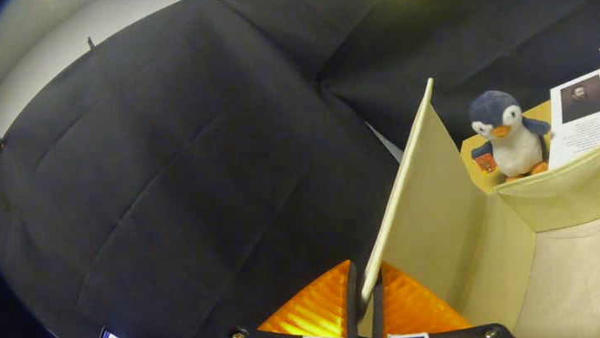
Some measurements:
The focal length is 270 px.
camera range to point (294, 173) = 86 cm
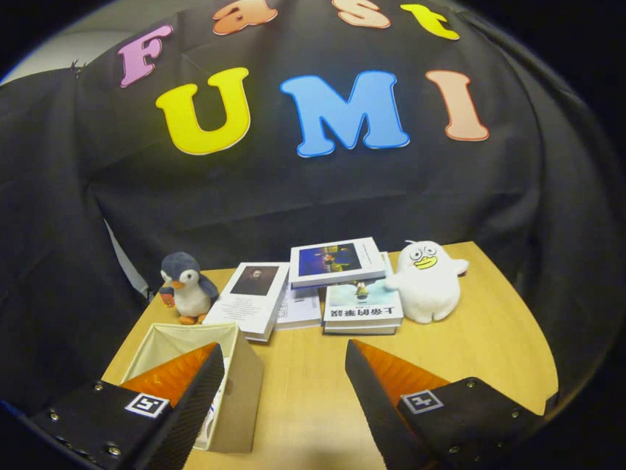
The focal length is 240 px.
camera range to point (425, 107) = 61 cm
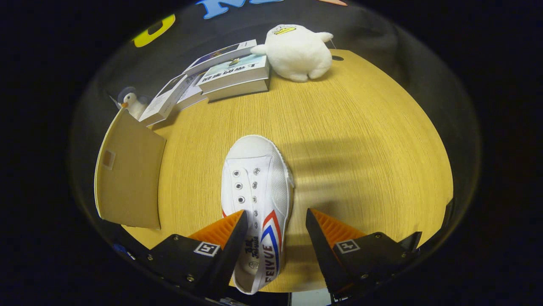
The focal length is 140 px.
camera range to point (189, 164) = 25 cm
